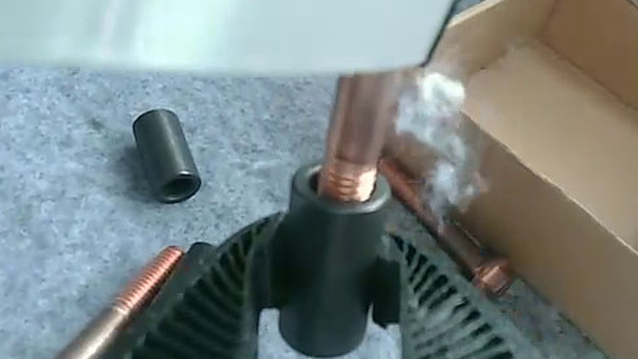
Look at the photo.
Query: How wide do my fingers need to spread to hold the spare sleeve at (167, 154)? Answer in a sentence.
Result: It's about 1.8 cm across.
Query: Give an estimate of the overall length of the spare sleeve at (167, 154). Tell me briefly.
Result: Maybe 3.8 cm.
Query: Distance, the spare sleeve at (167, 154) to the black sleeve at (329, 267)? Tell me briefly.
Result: approx 13.5 cm
